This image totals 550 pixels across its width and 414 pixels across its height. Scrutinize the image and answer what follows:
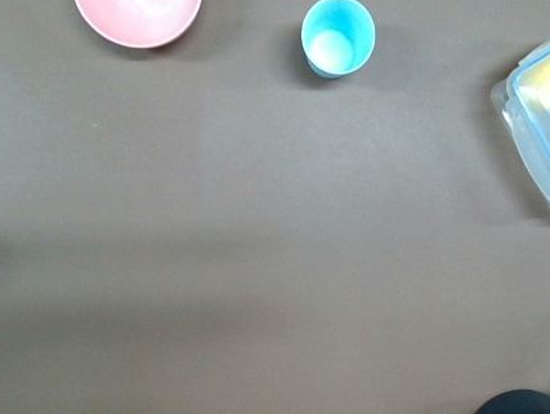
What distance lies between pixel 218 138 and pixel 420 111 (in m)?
0.246

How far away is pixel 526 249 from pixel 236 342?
15.34 inches

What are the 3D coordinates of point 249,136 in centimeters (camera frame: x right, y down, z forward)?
(-2.9, -8.3, 60.7)

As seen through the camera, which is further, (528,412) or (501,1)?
(501,1)

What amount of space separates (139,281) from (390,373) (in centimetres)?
33.9

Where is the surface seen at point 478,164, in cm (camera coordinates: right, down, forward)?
(25.4, -5.3, 60.6)

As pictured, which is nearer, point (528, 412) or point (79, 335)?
point (528, 412)

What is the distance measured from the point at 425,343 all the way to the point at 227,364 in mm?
257

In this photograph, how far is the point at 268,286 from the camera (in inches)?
24.38

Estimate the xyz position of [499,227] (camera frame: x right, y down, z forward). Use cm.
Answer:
(28.5, 2.6, 61.1)

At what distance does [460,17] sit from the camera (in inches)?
23.37

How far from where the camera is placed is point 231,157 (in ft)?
2.000

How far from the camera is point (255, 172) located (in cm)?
61.0

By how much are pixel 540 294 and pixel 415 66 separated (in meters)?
0.334

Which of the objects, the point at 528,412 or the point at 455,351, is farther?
the point at 455,351

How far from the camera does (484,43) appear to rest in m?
0.595

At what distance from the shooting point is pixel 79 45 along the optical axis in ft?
1.977

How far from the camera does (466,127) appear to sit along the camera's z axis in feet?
1.980

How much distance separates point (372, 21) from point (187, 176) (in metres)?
0.286

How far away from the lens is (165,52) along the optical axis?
602 millimetres

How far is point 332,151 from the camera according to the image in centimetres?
60.7
